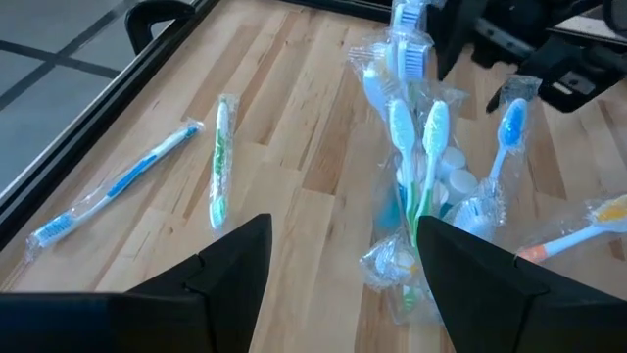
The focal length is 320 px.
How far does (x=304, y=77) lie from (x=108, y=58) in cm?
191.6

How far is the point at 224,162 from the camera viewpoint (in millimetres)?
359

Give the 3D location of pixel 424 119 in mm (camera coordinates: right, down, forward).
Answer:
(68, -37, 198)

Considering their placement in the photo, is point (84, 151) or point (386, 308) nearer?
point (386, 308)

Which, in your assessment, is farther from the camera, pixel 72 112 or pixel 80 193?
pixel 72 112

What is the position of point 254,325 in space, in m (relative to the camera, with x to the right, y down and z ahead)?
(-0.017, 0.041, 0.088)

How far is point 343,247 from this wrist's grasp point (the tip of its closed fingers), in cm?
21.0

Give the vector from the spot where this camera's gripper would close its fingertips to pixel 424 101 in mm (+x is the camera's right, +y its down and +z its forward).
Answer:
(59, -68, 91)

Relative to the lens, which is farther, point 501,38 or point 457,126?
point 457,126

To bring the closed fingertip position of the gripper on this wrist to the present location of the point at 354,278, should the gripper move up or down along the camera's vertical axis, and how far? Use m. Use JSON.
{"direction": "down", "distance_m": 0.075}

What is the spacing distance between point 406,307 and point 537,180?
24.2 cm

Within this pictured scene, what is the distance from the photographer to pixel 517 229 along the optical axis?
34.2 cm

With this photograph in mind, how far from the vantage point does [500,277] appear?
64mm

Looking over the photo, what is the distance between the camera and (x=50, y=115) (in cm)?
156.5

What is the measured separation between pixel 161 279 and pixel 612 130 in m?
0.603

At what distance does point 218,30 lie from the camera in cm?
50.4

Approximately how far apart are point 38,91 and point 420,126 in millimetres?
2142

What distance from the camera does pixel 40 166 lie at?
31.7 cm

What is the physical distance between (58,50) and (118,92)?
2.039 m

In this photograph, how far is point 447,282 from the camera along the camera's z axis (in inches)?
3.36

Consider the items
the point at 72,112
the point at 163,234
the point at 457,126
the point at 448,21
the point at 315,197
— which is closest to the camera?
the point at 448,21

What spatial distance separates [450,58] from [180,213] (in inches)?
11.22

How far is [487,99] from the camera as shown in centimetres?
46.6

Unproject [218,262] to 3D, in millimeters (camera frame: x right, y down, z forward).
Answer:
(-22, 19, 71)

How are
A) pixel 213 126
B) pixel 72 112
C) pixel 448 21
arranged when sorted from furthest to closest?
pixel 72 112 → pixel 213 126 → pixel 448 21

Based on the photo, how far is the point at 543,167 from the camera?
39.8 centimetres

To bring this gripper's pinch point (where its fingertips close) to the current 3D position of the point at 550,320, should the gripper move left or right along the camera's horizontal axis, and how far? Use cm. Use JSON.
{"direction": "right", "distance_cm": 2.9}
